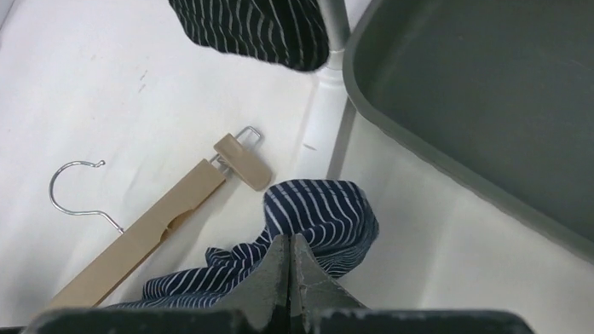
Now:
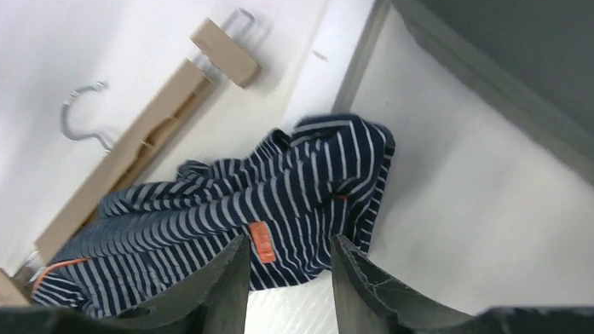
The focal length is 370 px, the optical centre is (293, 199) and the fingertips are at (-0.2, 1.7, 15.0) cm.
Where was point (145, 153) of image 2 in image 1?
[165, 236]
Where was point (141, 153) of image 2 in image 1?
[163, 236]
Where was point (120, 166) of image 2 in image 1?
[143, 247]
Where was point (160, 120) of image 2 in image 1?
[184, 211]
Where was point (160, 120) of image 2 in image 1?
[184, 211]
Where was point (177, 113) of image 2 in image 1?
[198, 206]
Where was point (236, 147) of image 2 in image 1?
[250, 234]
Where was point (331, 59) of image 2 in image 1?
[319, 148]
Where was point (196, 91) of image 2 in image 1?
[214, 189]
